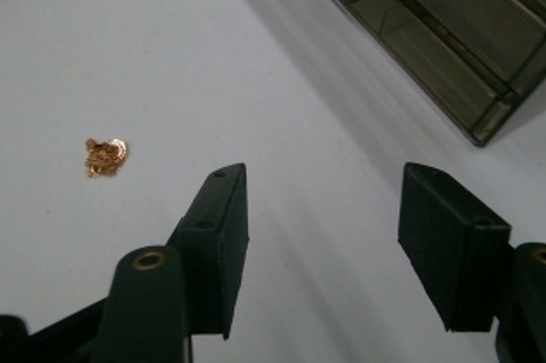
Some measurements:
[request] Does the tiny coppery scrap fit in 0.0078 meters of space side to side?
[reply] No.
